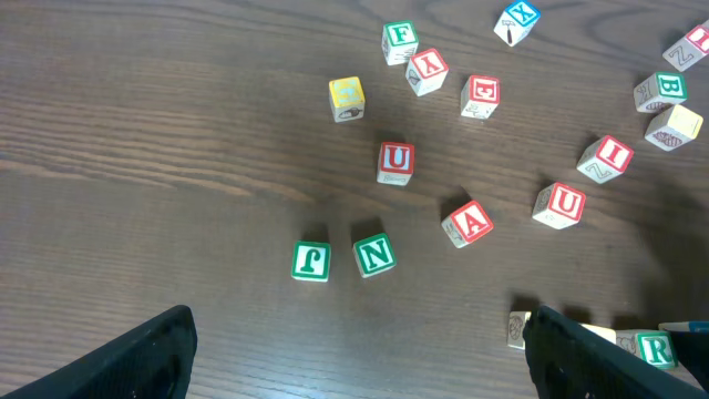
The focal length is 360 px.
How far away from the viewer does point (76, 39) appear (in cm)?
39.0

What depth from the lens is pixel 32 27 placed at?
39.2 centimetres

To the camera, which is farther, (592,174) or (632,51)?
(632,51)

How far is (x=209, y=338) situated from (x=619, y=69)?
0.516m

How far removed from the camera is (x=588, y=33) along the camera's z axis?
42.3 cm

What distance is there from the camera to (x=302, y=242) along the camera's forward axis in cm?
30.6

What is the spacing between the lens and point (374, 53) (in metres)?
0.401

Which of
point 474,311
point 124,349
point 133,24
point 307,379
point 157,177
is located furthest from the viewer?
point 133,24

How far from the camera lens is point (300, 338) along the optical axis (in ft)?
1.020

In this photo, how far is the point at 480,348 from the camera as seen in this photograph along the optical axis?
31.5 cm

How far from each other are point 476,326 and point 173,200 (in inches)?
12.00

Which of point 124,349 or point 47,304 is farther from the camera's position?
point 47,304

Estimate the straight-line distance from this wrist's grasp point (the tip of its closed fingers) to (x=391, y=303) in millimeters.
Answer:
237

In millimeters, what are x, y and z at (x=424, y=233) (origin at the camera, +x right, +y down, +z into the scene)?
(65, 32, 343)

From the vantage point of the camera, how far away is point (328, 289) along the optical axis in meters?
0.324

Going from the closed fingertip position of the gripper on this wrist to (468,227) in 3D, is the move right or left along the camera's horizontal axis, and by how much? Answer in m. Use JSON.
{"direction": "right", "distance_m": 0.098}

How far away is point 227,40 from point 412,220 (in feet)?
0.930

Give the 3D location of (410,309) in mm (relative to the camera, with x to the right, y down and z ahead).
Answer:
(48, 98, 322)

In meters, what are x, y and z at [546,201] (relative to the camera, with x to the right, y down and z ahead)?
(0.176, 0.001, 0.333)

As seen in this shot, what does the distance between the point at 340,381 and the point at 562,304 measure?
0.213 m

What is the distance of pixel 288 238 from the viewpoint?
336 millimetres

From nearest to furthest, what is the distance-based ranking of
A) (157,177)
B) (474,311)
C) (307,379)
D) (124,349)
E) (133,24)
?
1. (124,349)
2. (307,379)
3. (474,311)
4. (157,177)
5. (133,24)

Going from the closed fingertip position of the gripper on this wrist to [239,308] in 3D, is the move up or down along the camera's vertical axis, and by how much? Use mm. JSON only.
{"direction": "down", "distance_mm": 62}

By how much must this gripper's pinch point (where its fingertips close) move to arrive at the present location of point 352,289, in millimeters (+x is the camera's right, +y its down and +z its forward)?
(-3, 47, 230)

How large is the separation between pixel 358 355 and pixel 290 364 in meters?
0.058

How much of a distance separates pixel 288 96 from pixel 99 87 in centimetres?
19.9

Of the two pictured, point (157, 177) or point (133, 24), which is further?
point (133, 24)
